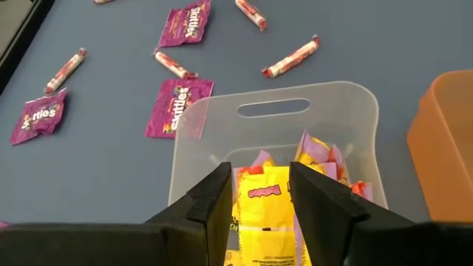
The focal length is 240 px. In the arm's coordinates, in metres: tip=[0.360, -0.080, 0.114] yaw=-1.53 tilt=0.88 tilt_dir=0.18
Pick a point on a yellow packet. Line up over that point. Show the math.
Yellow packet: at (264, 203)
Spot straight below the gripper: (270, 211)
Gap right in the picture: about -0.005 m
Gap up in the picture: about 0.006 m
Picture right, in the arm's axes = (cos(yaw), sin(yaw)) = (cos(-1.53), sin(-1.53)) = (0.041, -0.999)
Picture up, in the arm's axes = (-sin(yaw), cos(yaw)) = (0.999, 0.041)
Move = gap right * picture right + gap up * picture up = -0.005 * (0.041, -0.999) + 0.006 * (0.999, 0.041) = (0.006, 0.005) m
Target = tip + move = (0.360, -0.080) + (0.006, 0.005) = (0.366, -0.075) m
Length of the move = sqrt(0.006^2 + 0.005^2) = 0.008 m
Lined up already (within 0.02 m)? 0.008 < 0.02, so yes
